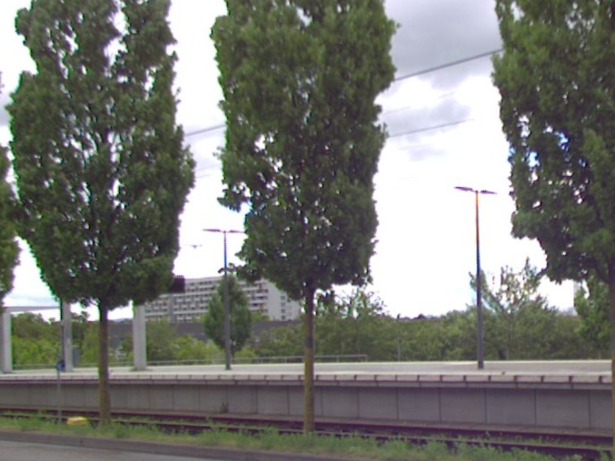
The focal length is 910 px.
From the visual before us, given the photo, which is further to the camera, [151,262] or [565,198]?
[151,262]

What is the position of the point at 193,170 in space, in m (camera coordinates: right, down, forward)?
(-2.20, -1.13, 18.84)

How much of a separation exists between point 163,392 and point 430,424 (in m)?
10.0

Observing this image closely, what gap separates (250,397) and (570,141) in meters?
15.1

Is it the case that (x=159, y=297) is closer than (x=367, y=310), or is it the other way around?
(x=159, y=297)

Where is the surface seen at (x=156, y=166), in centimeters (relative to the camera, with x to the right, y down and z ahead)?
(-270, -112, 1754)

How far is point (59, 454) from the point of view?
13834mm

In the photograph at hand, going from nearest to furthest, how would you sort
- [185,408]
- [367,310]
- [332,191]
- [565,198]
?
[565,198] → [332,191] → [185,408] → [367,310]

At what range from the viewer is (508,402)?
17.4 m

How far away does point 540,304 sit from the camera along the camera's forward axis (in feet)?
117

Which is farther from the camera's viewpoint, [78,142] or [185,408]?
[185,408]

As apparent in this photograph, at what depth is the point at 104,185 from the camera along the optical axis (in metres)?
17.2

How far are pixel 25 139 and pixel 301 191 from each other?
699 centimetres

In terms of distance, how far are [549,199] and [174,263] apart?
9.41 metres

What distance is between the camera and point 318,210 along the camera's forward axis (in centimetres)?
1295

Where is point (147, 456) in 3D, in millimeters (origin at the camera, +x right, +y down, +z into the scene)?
(-2249, 3153, 13105)

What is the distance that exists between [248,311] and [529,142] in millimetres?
39188

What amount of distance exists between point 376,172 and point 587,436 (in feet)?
18.3

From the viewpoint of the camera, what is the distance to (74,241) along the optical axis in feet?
55.1

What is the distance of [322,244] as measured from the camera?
506 inches

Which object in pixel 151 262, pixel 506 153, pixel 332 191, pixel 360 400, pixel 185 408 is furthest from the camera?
pixel 185 408

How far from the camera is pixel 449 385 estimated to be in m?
17.7

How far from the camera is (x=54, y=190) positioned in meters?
19.0
